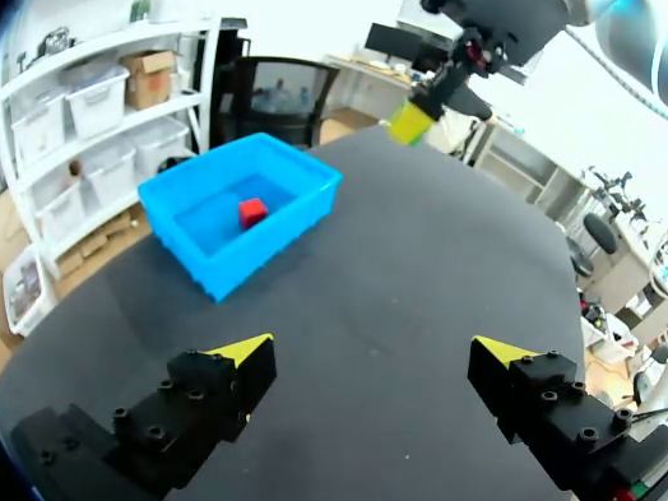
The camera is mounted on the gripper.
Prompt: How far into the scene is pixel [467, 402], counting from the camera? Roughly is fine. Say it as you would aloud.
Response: Twenty-four centimetres.

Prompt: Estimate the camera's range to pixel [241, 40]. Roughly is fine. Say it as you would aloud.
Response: One hundred twenty-six centimetres.

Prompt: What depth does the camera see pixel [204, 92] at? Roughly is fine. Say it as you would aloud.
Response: One hundred eleven centimetres.

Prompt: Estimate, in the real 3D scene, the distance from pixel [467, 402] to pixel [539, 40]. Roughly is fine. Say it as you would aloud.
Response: Thirty-five centimetres.

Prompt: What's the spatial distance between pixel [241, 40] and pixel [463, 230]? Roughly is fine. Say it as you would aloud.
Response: One hundred seventy-five centimetres.

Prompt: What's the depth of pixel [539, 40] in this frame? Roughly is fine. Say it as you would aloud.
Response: Ten centimetres.

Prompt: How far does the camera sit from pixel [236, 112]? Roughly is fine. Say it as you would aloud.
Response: One hundred three centimetres.

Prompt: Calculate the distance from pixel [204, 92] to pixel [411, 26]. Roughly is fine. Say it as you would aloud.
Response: Two hundred seventy-eight centimetres.

